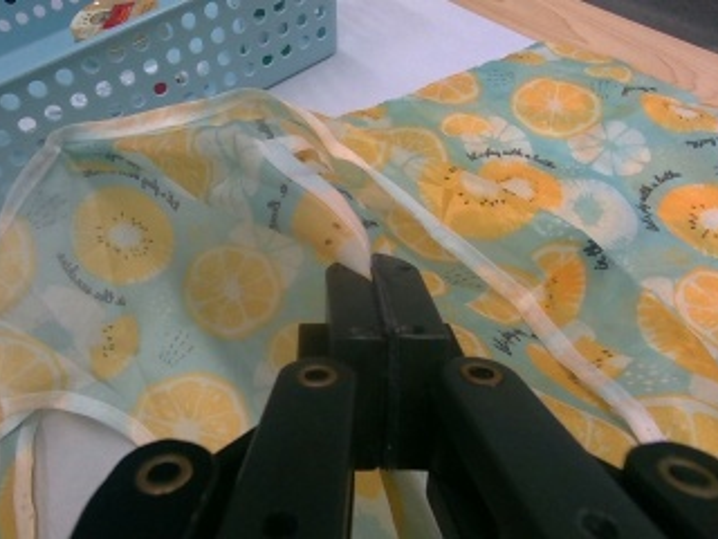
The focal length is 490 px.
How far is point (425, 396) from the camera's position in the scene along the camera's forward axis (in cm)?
8.1

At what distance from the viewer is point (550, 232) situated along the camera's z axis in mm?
249

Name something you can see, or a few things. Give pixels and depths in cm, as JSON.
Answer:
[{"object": "fruit-print bag", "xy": [568, 214], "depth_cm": 26.3}]

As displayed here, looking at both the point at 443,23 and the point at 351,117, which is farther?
the point at 443,23

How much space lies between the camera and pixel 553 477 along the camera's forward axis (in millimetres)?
54

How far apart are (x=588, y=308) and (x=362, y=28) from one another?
269 mm

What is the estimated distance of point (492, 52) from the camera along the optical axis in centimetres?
34.9

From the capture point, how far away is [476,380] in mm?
72

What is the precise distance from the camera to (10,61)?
1.223 feet

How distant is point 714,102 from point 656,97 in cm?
6.4

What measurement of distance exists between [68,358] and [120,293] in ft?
0.124

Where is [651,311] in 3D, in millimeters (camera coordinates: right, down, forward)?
(132, 19, 229)

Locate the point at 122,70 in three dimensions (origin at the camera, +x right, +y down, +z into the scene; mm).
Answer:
(-133, -112, 264)

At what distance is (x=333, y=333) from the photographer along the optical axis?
83 mm

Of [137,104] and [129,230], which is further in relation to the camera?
[137,104]

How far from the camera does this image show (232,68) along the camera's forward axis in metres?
0.307

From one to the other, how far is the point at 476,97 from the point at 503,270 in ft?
0.427
